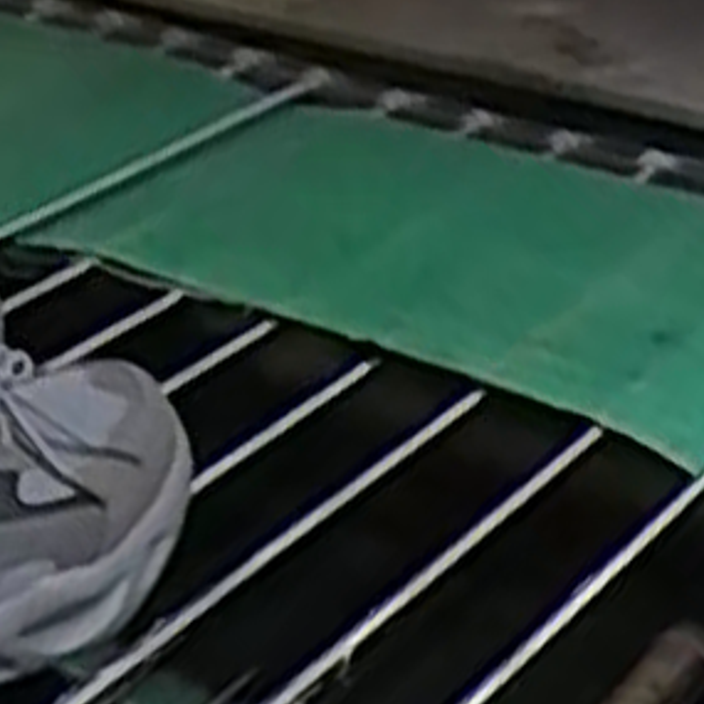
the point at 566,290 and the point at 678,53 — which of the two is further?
the point at 678,53

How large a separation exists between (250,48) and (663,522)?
0.64 meters

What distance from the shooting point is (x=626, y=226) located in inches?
44.51

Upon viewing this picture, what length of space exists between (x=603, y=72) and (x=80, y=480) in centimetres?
60.8

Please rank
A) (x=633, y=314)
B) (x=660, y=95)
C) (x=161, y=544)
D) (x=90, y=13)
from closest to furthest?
1. (x=161, y=544)
2. (x=633, y=314)
3. (x=660, y=95)
4. (x=90, y=13)

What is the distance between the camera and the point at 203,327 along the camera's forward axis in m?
1.05

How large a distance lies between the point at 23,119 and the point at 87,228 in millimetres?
286

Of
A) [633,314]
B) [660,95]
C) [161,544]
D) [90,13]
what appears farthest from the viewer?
[90,13]

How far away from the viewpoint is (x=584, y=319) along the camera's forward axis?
3.383 feet

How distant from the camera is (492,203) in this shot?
118.0 cm

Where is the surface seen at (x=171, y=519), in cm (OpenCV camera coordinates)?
(-8.3, 7.7, 83.0)

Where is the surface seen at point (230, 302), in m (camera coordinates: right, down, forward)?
(-0.071, -0.029, 1.060)

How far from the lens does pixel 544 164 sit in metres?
1.23

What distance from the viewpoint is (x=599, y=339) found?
3.309ft

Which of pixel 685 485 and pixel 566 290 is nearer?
pixel 685 485

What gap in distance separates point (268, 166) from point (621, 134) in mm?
245

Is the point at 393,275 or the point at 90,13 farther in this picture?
the point at 90,13

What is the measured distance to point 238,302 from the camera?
1058mm

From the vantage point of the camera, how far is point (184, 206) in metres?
1.20

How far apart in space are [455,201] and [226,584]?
43.7cm

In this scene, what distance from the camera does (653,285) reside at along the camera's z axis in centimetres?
106.3

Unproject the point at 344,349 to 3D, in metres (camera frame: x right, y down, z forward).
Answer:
(-0.004, -0.001, 1.008)

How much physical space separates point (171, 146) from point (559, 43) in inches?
11.28
